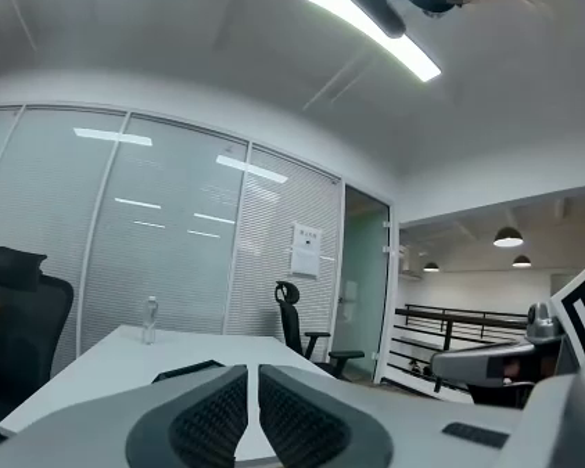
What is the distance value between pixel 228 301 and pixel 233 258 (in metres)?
0.346

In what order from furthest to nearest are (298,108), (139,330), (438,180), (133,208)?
(438,180) > (298,108) > (133,208) > (139,330)

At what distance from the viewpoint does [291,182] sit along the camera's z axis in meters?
2.058

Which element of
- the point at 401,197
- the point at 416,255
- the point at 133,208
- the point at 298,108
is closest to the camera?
the point at 133,208

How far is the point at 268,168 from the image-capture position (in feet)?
6.397

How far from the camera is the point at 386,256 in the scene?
2.722 m

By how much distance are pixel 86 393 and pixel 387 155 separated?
3.737 metres

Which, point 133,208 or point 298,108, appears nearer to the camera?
point 133,208

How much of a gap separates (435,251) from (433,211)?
2.113 meters

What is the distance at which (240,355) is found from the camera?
2.857 ft

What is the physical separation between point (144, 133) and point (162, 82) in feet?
2.158

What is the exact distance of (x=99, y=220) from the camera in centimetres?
112.7

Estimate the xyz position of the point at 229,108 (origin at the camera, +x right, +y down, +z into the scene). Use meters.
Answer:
(-0.568, -1.257, 1.887)

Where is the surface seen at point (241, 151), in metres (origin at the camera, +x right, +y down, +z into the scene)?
(-0.438, -0.764, 1.843)

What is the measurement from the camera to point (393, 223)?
2.828 metres

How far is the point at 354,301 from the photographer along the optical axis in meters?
2.357

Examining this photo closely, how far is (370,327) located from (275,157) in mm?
2243

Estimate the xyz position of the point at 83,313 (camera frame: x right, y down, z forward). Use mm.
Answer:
(-1431, 515, 934)

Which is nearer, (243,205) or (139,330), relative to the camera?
(139,330)

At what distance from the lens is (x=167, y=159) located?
1479 mm

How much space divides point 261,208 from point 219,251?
1.755ft

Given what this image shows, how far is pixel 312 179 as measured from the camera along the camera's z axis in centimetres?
220.3

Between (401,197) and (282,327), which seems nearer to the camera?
(282,327)
